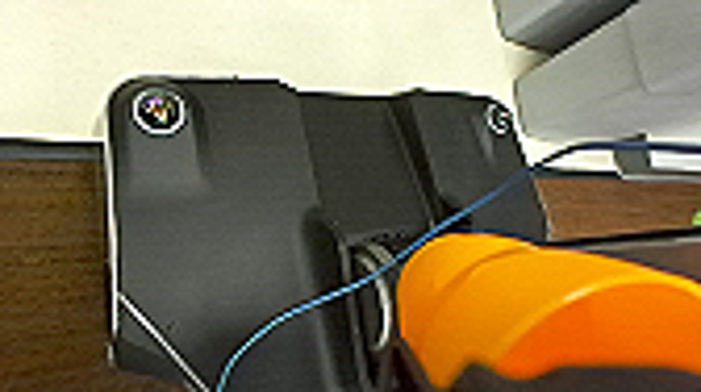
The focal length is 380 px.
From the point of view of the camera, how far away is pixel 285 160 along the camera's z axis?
474 millimetres

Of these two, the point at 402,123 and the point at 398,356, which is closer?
the point at 398,356

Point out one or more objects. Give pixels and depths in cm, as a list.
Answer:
- orange bowl [544,306]: 13.0 cm

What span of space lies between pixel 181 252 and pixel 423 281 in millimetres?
301

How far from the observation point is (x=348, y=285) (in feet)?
1.30

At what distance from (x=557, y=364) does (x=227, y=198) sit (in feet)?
1.17

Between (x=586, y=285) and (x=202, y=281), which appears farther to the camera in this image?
(x=202, y=281)

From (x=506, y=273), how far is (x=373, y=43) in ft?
2.71

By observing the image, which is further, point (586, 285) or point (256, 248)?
point (256, 248)

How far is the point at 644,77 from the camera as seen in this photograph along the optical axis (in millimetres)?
742

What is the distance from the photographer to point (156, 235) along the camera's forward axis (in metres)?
0.39

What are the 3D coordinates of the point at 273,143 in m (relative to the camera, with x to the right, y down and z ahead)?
(-0.096, -0.066, 0.476)

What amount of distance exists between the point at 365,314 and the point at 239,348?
13.0cm

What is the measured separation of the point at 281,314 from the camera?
40.5 centimetres

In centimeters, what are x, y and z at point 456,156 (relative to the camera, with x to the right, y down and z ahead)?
(17.1, -6.4, 60.7)

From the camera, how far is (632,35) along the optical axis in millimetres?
780

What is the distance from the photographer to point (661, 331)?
0.516 ft

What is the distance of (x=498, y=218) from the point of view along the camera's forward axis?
60.1cm
